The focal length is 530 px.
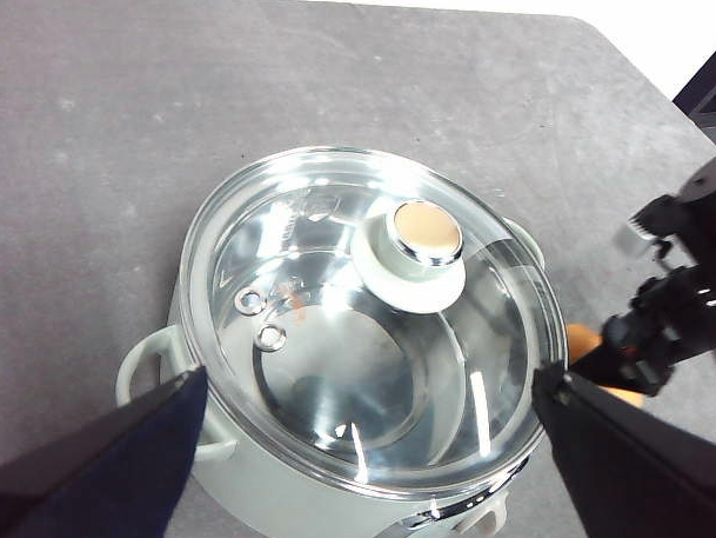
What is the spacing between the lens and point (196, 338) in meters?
0.270

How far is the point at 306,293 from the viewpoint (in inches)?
15.80

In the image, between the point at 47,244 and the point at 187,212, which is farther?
the point at 187,212

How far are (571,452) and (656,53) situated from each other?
150.6cm

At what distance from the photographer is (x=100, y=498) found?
0.088 meters

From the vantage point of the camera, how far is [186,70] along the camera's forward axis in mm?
604

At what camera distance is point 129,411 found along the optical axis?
10.5 cm

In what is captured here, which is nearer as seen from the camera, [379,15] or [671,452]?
[671,452]

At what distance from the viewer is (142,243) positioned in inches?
17.93

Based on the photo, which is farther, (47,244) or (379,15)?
(379,15)

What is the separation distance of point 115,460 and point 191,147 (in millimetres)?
484

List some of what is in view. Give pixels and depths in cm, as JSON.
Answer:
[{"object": "lid", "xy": [363, 332], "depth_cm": 42.2}]

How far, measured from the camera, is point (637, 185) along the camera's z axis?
29.43 inches

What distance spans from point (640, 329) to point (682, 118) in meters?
0.743

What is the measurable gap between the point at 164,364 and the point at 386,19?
0.696m

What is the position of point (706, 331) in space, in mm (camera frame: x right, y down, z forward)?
(214, 38, 325)

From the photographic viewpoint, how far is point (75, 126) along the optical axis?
20.11 inches

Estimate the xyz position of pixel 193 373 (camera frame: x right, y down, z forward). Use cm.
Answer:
(-3.7, 2.4, 12.3)
